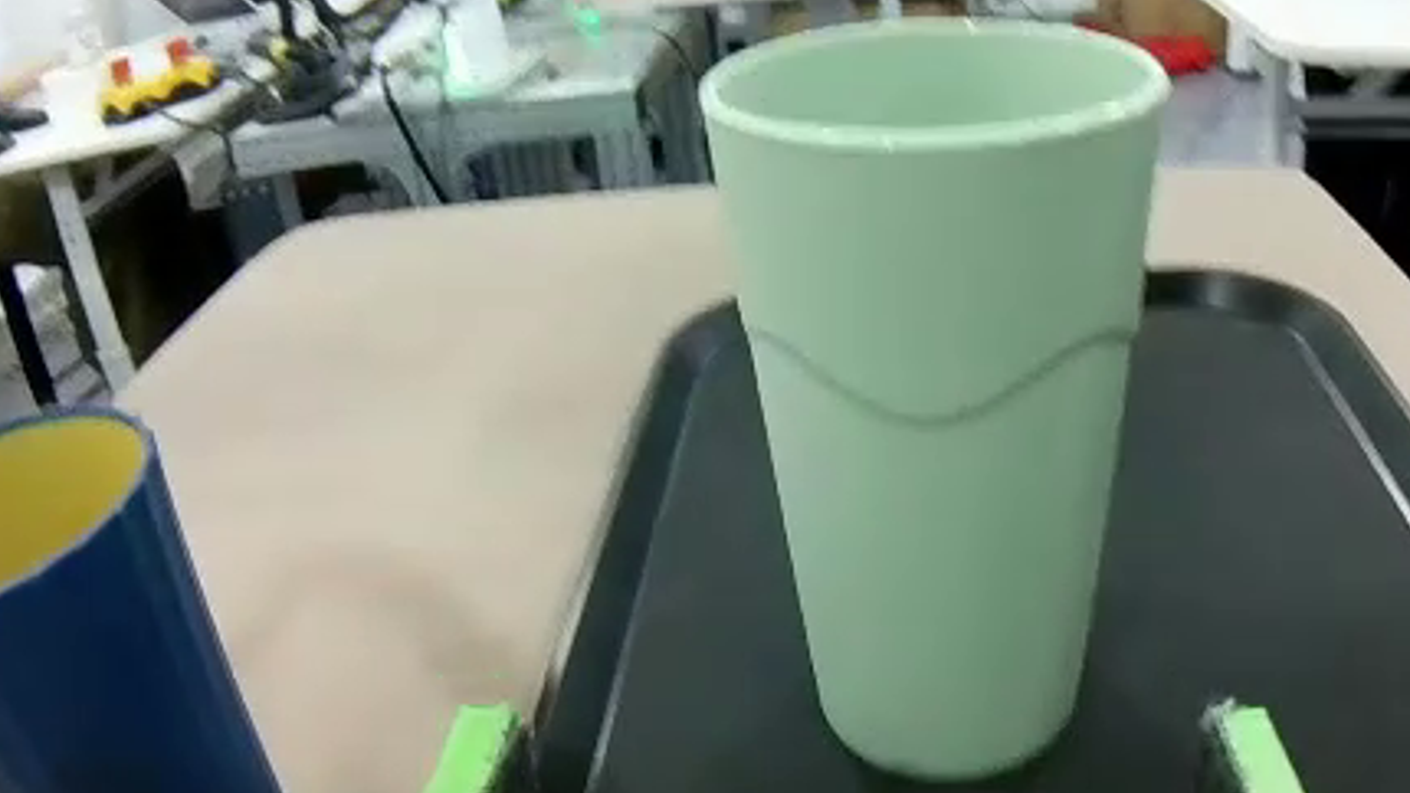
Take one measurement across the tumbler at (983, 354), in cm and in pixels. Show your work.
Physical size ≈ 17.0 cm
Endpoints: (922, 21), (1054, 739)
Size in pixels = √((1054 - 922)² + (739 - 21)²) = 730 px
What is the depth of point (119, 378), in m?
1.737
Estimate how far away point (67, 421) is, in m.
0.221
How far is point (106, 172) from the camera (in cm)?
169.3
